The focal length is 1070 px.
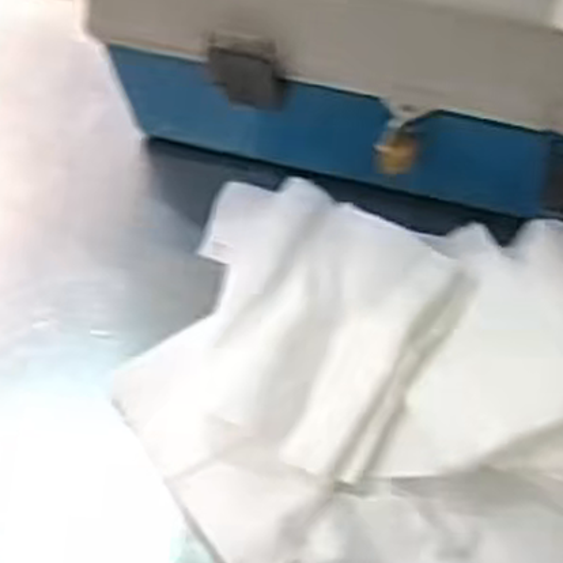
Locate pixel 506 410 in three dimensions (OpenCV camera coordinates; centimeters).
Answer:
(12.1, 6.9, 57.4)

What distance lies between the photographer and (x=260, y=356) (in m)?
0.589

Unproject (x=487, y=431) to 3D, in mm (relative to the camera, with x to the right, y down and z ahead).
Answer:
(110, 80, 571)

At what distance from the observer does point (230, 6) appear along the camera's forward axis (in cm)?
61.1

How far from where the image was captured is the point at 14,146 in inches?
31.33

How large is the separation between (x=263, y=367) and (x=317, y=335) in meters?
0.038

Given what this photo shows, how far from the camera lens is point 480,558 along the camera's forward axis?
1.834ft

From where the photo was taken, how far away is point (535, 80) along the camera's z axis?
0.576 metres

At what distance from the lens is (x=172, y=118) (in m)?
0.707

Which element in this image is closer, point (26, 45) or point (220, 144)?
point (220, 144)

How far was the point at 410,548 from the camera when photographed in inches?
22.16

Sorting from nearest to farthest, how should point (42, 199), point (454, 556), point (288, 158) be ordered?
1. point (454, 556)
2. point (288, 158)
3. point (42, 199)

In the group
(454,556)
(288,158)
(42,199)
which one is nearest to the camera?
(454,556)

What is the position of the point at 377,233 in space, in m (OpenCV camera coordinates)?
(0.057, -0.029, 0.639)

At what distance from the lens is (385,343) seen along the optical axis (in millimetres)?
602

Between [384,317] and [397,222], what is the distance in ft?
0.308

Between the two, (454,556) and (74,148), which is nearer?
(454,556)

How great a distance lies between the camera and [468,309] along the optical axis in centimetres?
62.1

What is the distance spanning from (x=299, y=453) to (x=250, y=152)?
21.2cm

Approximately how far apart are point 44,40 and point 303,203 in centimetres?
30.2

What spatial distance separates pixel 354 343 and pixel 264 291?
0.058 metres

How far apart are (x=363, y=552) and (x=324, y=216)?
194mm

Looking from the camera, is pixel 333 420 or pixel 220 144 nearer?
pixel 333 420
